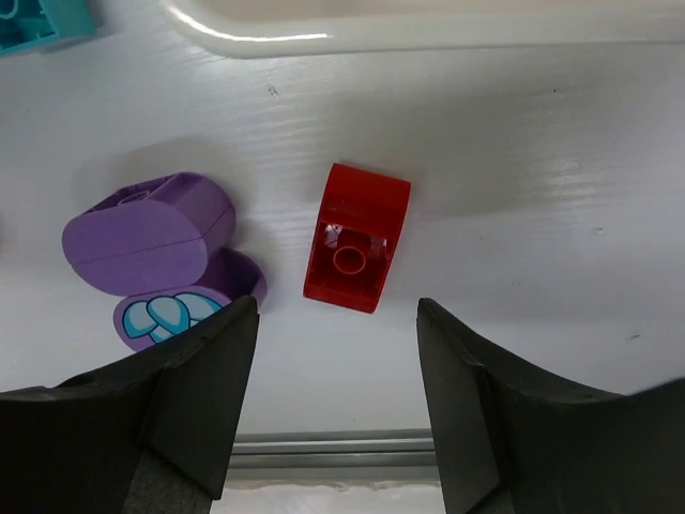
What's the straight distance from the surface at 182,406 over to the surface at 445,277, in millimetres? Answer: ~131 millimetres
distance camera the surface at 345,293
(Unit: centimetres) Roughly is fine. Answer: ~17 centimetres
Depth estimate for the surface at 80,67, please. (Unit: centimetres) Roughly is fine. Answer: ~16 centimetres
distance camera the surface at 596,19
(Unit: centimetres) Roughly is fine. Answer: ~13 centimetres
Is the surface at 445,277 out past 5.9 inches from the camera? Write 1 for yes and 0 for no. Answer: 1
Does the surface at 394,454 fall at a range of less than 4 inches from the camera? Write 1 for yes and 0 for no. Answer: 0
